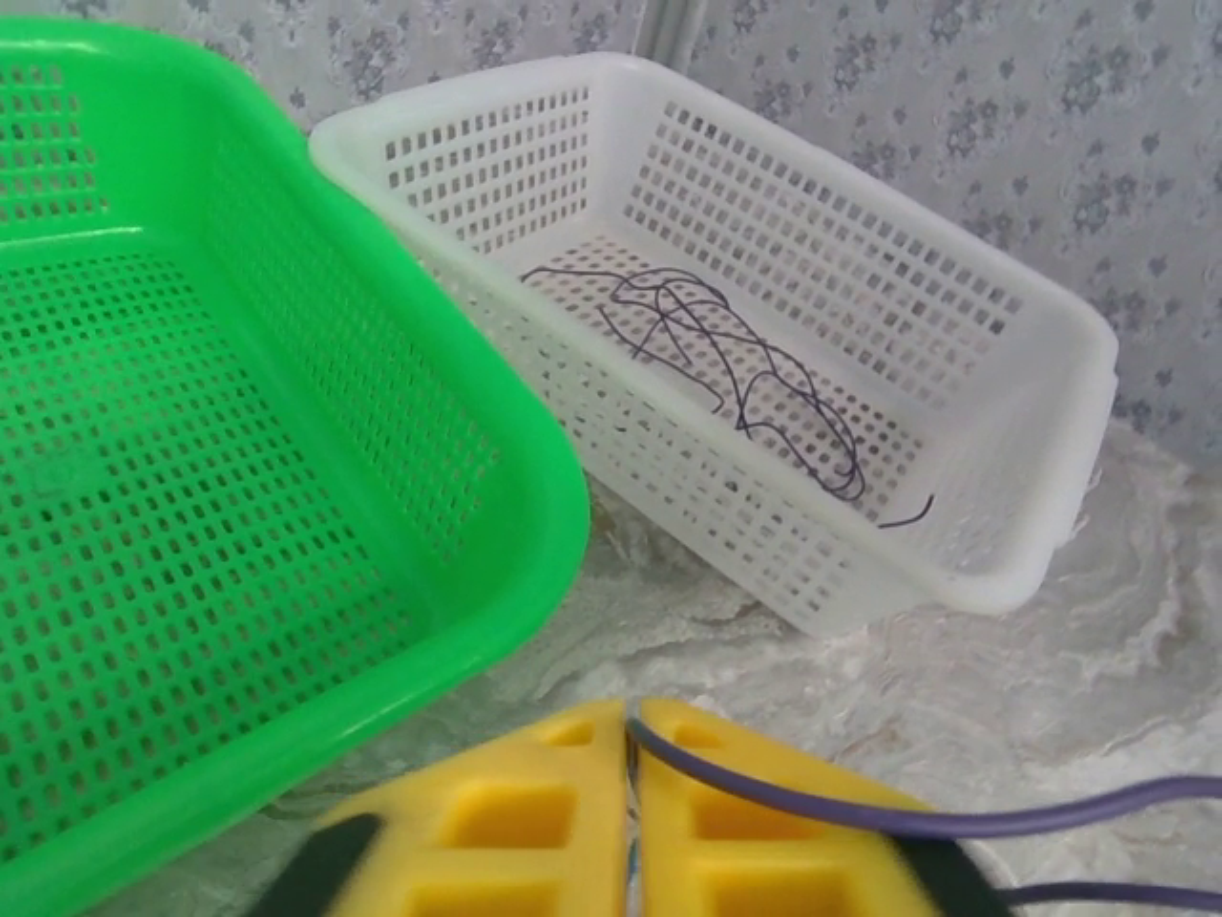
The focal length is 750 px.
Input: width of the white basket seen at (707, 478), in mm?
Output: 349 mm, roughly.
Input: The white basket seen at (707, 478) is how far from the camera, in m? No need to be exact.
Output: 0.29 m.
